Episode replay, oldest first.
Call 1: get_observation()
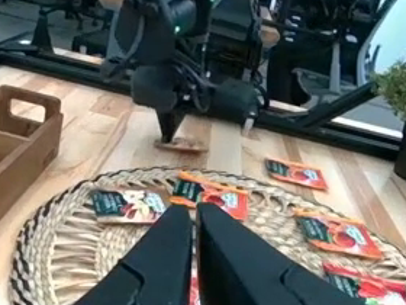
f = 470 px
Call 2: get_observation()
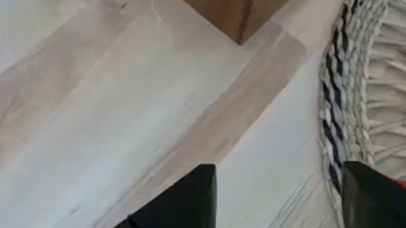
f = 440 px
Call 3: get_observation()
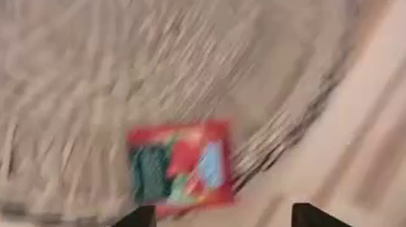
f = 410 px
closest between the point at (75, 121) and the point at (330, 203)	The point at (75, 121).
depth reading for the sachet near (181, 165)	30 cm.
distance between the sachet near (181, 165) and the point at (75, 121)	8 cm.
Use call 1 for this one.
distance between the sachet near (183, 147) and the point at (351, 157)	31 cm.
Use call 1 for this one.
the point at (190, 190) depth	54 cm.
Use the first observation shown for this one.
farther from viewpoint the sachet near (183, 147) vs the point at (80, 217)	The sachet near (183, 147).
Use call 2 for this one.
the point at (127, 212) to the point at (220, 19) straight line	13 cm.
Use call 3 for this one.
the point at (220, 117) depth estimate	32 cm.
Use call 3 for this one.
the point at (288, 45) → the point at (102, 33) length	14 cm.
